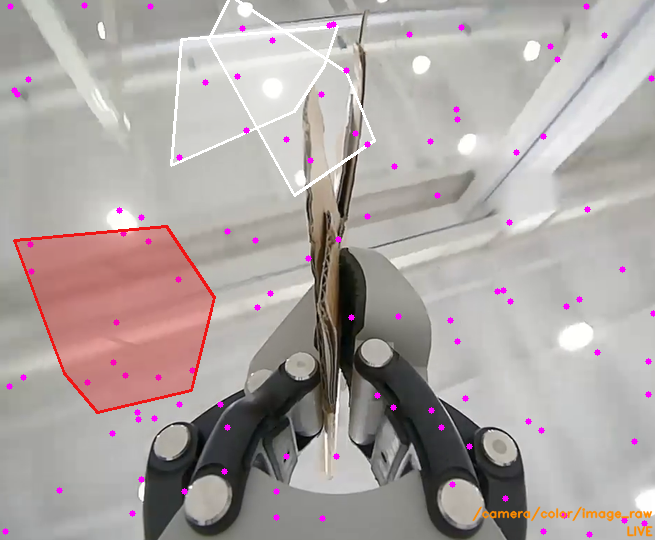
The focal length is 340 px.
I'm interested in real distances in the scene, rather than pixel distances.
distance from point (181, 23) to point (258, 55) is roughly 0.87 m
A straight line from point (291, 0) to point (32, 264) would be 3.95 m long.
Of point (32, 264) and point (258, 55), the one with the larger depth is point (258, 55).
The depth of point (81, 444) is 2.89 m.
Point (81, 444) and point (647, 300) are 5.38 m apart.
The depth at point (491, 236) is 3.30 m.
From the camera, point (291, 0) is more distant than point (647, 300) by 0.89 m.
